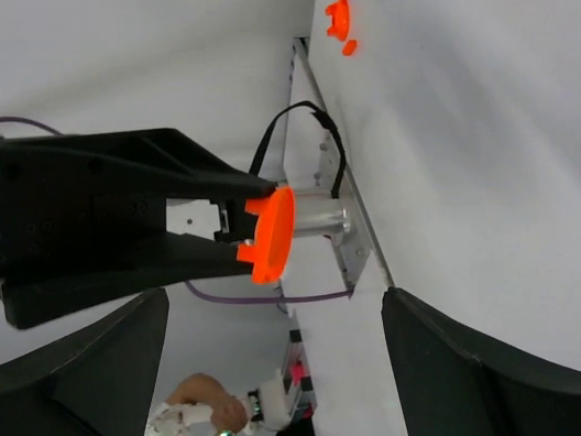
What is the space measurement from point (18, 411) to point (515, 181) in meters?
0.272

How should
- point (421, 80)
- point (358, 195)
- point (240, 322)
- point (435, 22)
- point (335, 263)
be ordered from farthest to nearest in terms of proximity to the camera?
point (240, 322)
point (335, 263)
point (358, 195)
point (421, 80)
point (435, 22)

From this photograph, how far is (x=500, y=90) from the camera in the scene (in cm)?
26.9

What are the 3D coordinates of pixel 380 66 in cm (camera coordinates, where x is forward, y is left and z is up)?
(43.7, -8.9, 15.1)

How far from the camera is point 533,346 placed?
0.856 ft

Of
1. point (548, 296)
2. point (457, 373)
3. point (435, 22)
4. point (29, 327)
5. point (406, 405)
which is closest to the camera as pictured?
point (457, 373)

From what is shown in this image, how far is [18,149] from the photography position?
0.176 m

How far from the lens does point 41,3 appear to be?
63.3 centimetres

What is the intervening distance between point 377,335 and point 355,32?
1.131ft

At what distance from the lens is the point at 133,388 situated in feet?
0.363

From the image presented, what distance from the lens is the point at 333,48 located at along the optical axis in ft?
1.859

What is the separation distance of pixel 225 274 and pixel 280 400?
39.23 inches

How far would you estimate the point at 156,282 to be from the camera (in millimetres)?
213

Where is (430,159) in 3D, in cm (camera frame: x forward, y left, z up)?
(35.9, -11.5, 4.8)

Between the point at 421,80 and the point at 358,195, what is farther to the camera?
the point at 358,195

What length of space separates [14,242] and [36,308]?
0.103 feet

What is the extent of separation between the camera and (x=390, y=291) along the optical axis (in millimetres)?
144

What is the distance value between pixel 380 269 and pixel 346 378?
0.839 ft

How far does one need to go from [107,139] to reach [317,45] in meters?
0.490

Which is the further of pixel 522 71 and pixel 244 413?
pixel 244 413

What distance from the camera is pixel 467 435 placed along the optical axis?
0.276 feet

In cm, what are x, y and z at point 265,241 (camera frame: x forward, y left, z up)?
(20.3, 1.2, -1.1)

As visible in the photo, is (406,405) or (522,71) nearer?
(406,405)
